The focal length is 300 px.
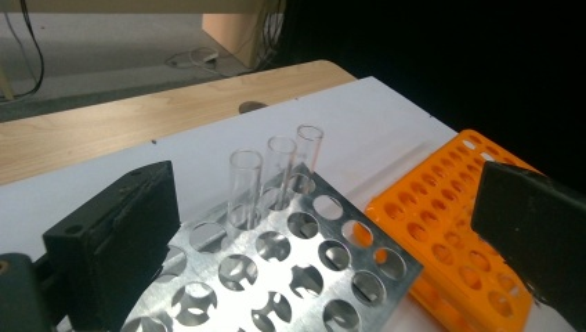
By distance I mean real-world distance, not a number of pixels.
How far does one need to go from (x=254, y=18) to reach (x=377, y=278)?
1.743 meters

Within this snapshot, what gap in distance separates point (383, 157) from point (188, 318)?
301mm

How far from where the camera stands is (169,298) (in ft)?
0.409

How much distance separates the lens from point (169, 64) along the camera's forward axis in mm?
1707

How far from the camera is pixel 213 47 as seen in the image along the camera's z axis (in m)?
1.976

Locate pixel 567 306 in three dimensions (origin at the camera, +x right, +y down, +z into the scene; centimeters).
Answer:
(6.1, 3.1, 6.6)

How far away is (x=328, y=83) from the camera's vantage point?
517 millimetres

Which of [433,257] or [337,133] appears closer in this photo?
[433,257]

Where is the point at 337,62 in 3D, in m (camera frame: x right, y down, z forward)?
(0.206, -0.469, 1.363)

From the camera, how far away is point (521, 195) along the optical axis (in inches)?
3.03

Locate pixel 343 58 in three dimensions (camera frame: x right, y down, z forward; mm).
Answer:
(226, -479, 1336)

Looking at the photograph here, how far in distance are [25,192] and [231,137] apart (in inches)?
6.86

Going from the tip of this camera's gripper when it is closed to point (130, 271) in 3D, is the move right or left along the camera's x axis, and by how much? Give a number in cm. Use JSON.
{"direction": "left", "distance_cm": 4.6}

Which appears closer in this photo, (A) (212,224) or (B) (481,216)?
(B) (481,216)

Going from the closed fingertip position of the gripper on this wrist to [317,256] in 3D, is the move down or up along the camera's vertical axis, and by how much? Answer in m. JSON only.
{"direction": "down", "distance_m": 0.046}

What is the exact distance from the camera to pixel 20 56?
1359 millimetres

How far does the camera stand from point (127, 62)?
1610 mm

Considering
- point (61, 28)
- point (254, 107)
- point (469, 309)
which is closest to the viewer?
point (469, 309)

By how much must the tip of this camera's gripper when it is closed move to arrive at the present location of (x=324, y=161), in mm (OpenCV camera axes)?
(25, -8, 223)

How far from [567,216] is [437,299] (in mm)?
179

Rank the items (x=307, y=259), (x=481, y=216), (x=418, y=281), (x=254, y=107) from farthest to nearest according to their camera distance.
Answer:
1. (x=254, y=107)
2. (x=418, y=281)
3. (x=307, y=259)
4. (x=481, y=216)

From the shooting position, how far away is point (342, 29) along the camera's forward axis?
1299mm

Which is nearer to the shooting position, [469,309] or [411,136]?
[469,309]

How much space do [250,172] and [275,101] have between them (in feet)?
1.019

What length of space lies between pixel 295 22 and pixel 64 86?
1082 millimetres

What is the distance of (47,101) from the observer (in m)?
1.254

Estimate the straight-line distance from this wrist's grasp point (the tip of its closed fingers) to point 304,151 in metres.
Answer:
0.064
